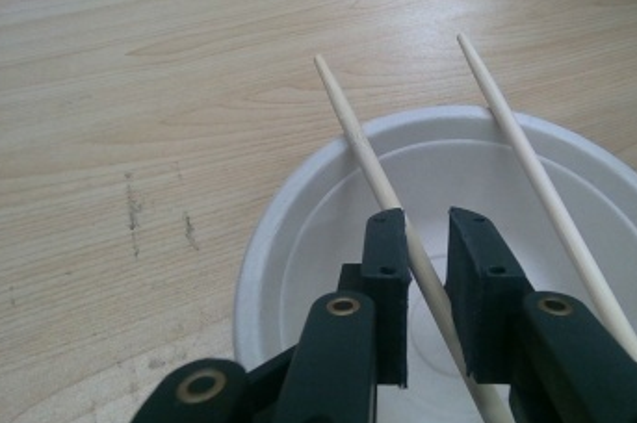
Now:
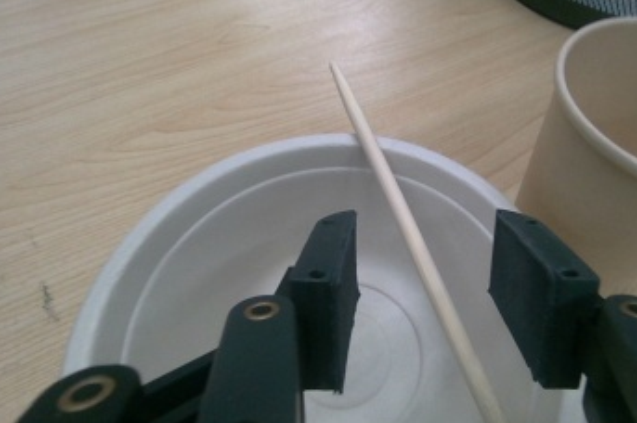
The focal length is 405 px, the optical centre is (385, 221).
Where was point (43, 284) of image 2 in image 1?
[186, 215]
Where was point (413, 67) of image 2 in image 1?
[543, 55]
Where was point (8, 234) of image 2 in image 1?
[158, 164]
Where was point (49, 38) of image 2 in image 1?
out of view
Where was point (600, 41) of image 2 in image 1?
out of view
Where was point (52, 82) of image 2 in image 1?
[199, 29]
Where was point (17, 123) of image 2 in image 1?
[169, 63]
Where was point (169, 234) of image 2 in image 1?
[326, 185]
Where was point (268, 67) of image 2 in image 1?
[398, 37]
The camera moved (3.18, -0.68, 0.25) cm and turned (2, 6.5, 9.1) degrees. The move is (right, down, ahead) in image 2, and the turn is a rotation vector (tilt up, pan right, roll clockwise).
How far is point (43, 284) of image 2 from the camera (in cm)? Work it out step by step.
Match in image 1: (186, 215)
Lens distortion: small
Corrected for the turn = (186, 215) rotated by (-2, -6.5, -9.1) degrees = (128, 267)
Parallax in x = 128 − 43 = 85 px
Pixels from centre = 128 − 385 = -257 px
Depth = (focal length × move right − pixels from centre × move ahead) ÷ parallax = (405 × 3.18 − (-257) × 0.25) ÷ 85 = (1287.9 − (-64.25)) ÷ 85 = 1352.15 ÷ 85 = 15.9 cm
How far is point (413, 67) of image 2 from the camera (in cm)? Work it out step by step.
Match in image 1: (543, 55)
Lens distortion: small
Corrected for the turn = (543, 55) rotated by (-2, -6.5, -9.1) degrees = (465, 58)
Parallax in x = 465 − 413 = 52 px
Pixels from centre = 465 − 385 = 80 px
Depth = (focal length × move right − pixels from centre × move ahead) ÷ parallax = (405 × 3.18 − 80 × 0.25) ÷ 52 = (1287.9 − 20) ÷ 52 = 1267.9 ÷ 52 = 24.4 cm
